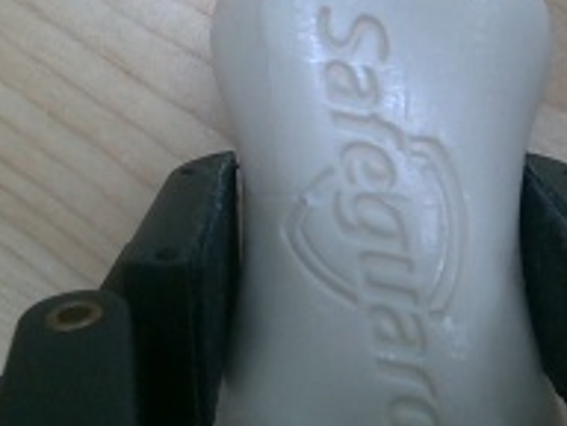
Q1. Say how far the surface at column 400, row 249 is from the surface at column 36, row 96. Report lengths in m. Leave out the unit.
A1. 0.075

Q2. If I drew a straight line from the surface at column 485, row 368 to the soap bar at column 382, row 202, how long would it be in m? Leave out the unit.
A2. 0.024

Q3. What's the range from the camera to the surface at column 72, row 288 in m? Leave out the unit.
A3. 0.114

Q4. camera to the surface at column 243, row 303 distance pls
Report lengths in m. Leave out the unit.
A4. 0.088

